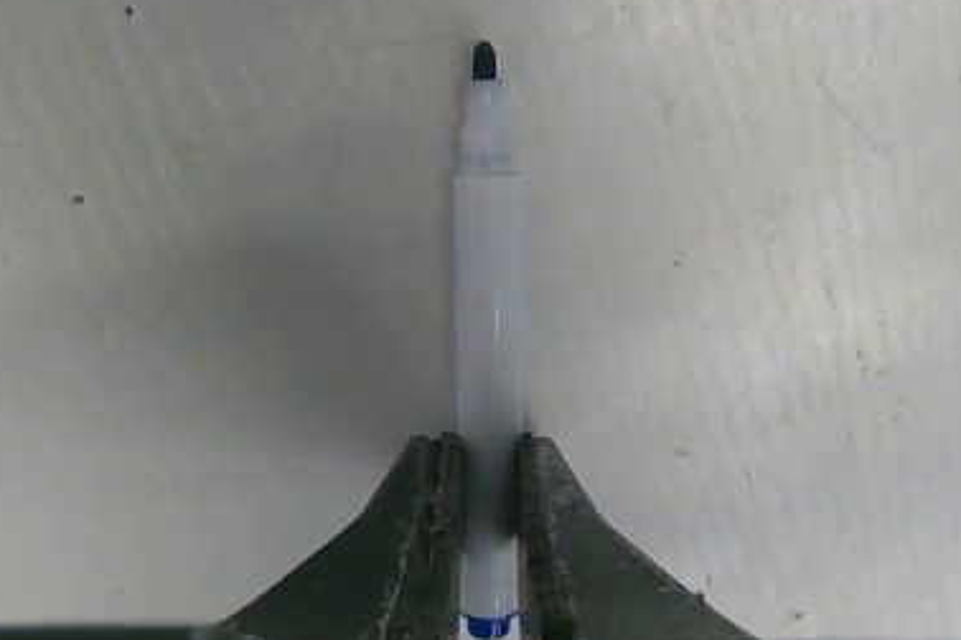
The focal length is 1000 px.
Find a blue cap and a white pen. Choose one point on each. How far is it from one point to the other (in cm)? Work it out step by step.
Blue cap: at (486, 628), depth ≈ 16.0 cm
White pen: at (486, 166), depth ≈ 13.7 cm
Difference across the image ≈ 7.0 cm
Depth difference = 16.0 - 13.7 = 2.3 cm
Total distance = √(difference across the image² + depth difference²) = √(7.0² + 2.3²) = 7.4 cm
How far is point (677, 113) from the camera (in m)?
0.14
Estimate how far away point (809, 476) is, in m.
0.15
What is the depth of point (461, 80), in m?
0.14
